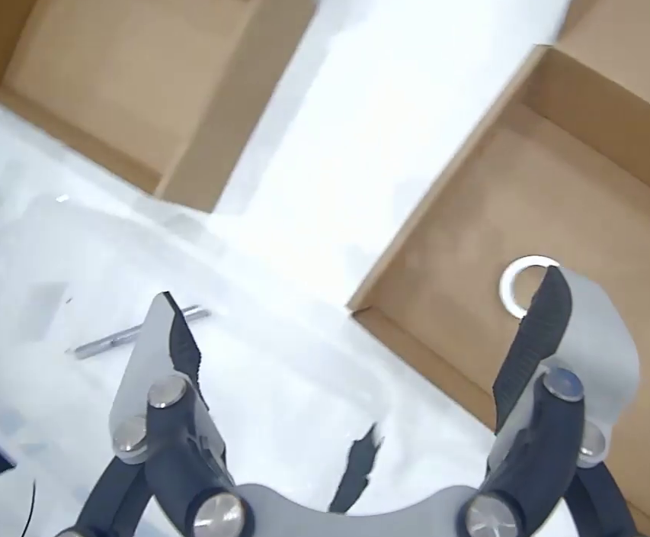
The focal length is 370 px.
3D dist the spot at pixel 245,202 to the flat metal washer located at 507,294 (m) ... 0.238
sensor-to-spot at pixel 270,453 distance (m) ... 0.338
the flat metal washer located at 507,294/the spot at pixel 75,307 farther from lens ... spot at pixel 75,307
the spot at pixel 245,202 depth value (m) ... 0.342
